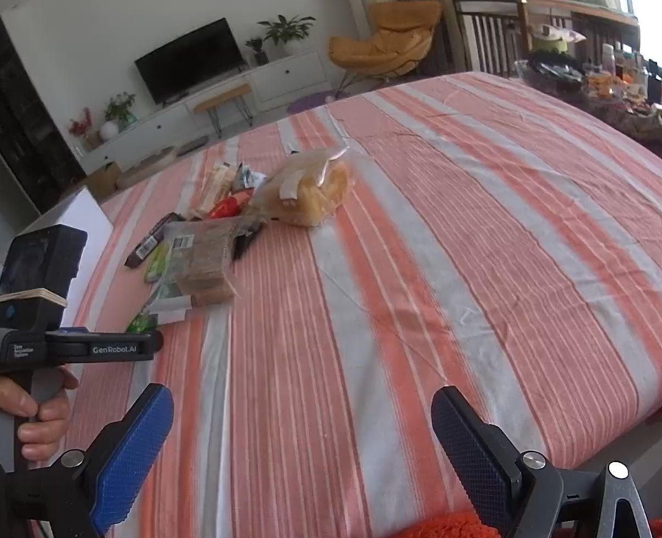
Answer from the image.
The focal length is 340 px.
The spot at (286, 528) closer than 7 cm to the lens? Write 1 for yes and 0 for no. 0
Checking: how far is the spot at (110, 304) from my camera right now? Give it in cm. Depth: 35.0 cm.
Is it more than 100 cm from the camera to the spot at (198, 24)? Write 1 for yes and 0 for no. 1
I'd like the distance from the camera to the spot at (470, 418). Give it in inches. Somewhere near 3.3 in.
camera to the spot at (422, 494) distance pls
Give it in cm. Its depth is about 14.8 cm.
